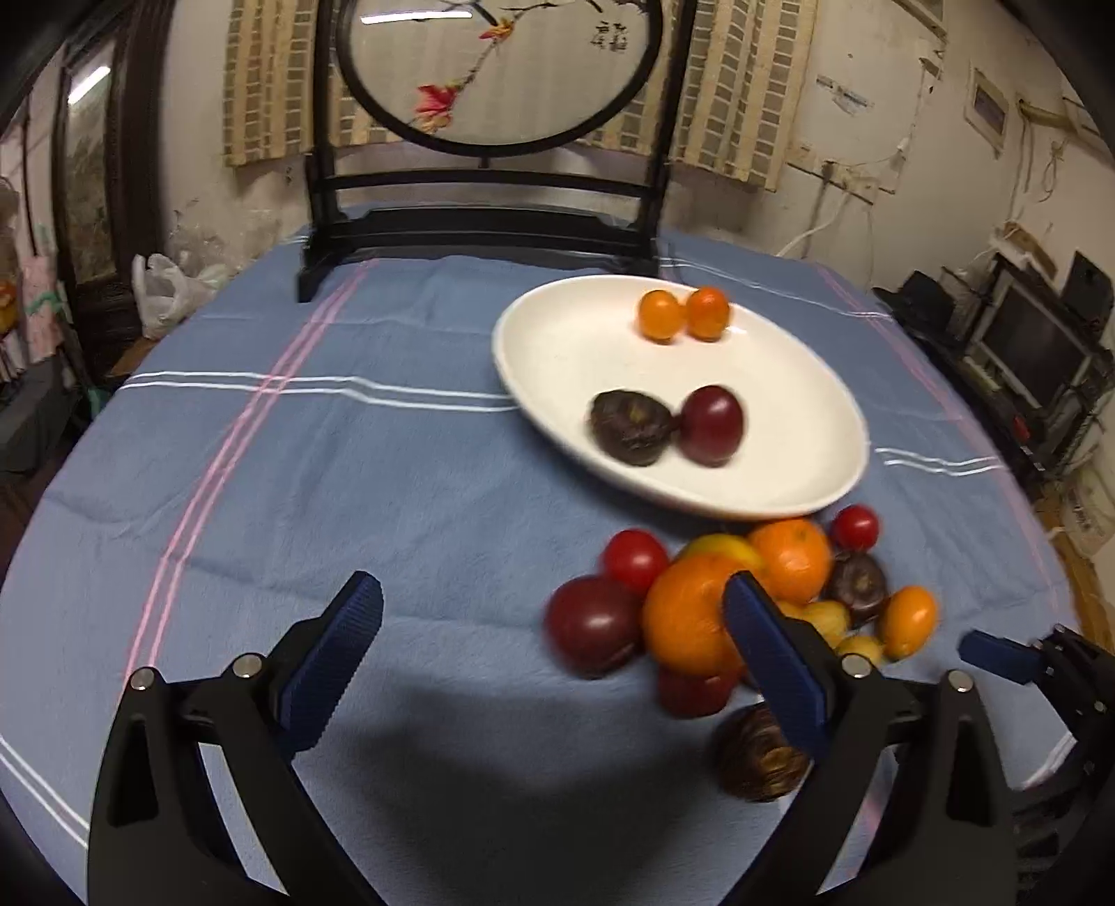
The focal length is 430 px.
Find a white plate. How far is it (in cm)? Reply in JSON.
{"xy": [802, 481], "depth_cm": 22.8}
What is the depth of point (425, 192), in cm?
92.5
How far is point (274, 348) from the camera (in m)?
0.277
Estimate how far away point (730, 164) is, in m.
0.768
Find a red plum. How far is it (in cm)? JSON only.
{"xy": [713, 426], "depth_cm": 21.3}
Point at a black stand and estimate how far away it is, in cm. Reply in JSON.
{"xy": [488, 231], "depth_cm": 38.9}
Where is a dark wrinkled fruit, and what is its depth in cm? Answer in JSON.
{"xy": [631, 427], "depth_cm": 21.4}
